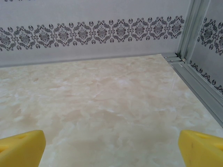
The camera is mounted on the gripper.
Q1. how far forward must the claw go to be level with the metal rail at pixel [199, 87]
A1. 22.9 cm more.

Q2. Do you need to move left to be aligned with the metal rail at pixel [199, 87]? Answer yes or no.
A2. No

